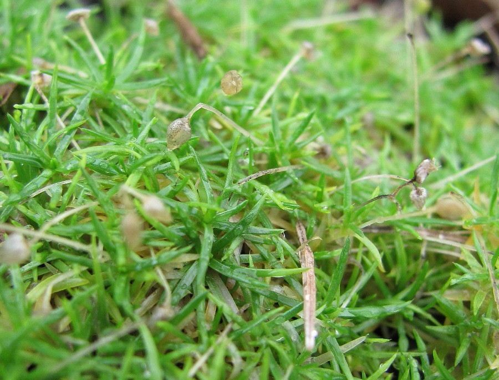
The z-distance from the camera to the narrow green leaf @ (204, 257) is 2.0 in.
The image puts the dried seed capsule @ (132, 230) at a depth of 1.8 in.
The range from the camera to the dry straw stem @ (308, 288) is 2.1 in.
Relative to the camera, the spot at pixel (479, 266) sits at a depth of 2.2 in.
Judging by eye, the pale yellow capsule @ (178, 132) is 2.0 in from the camera.
In camera coordinates, the spot at pixel (75, 92) has a depth of 2.4 in.
Measured in 3D, the distance from the pale yellow capsule @ (178, 132) to the dry straw stem @ (308, 288) is 0.7 in.
